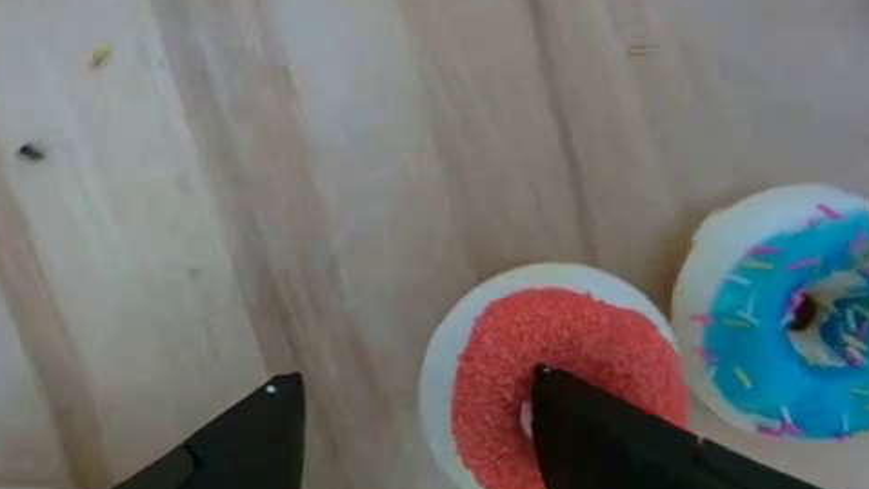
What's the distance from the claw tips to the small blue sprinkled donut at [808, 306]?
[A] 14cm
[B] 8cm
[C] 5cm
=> B
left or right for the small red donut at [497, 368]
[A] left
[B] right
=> B
